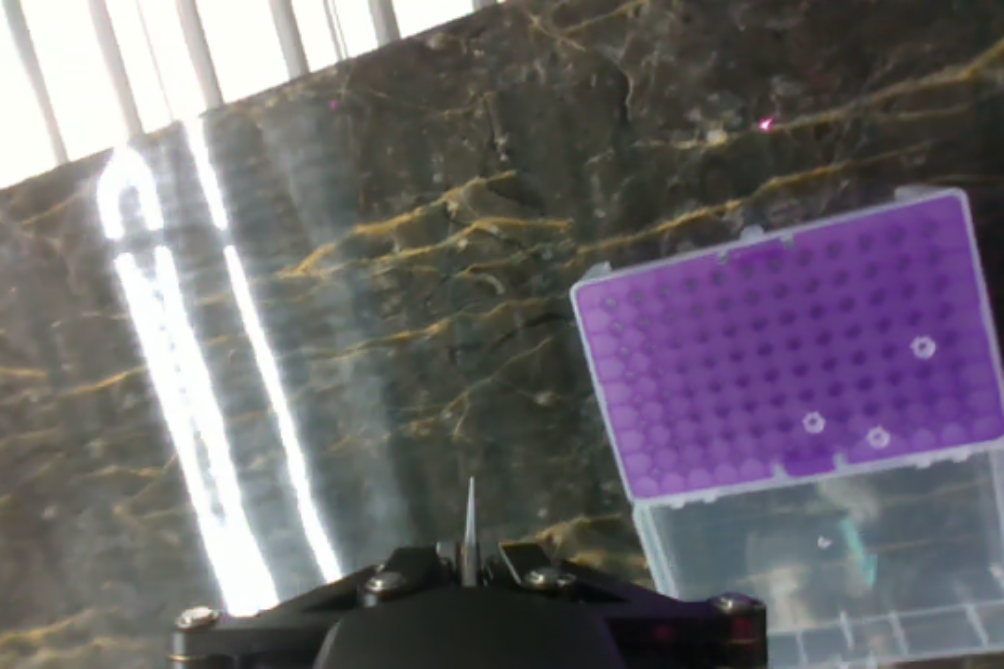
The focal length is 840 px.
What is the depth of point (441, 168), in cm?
33.0
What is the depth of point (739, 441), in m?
0.283
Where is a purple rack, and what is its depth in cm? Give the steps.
Pixel: (792, 350)
Edge pixels: (766, 237), (819, 474)
Size in the image = √((819 - 766)² + (474 - 237)²) = 243 px
Actual size ≈ 8.1 cm
Depth = focal length · actual size / size in the image = 840 · 8.1 / 243 = 28.0 cm
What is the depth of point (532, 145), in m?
0.321
